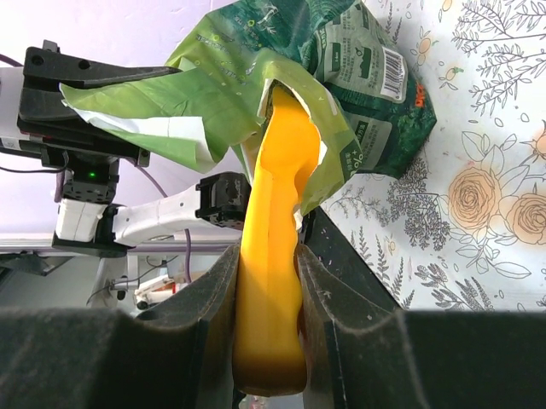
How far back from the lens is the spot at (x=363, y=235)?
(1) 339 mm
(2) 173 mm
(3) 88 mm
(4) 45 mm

1

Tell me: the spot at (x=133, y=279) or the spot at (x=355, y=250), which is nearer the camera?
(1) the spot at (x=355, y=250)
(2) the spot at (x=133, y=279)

1

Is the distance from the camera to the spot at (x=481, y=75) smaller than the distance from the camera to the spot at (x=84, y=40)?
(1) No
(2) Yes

2

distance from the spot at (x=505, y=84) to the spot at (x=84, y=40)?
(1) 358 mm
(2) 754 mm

2

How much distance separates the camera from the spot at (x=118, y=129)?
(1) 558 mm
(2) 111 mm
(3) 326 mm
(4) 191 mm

4

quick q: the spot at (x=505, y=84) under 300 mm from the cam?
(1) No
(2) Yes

2

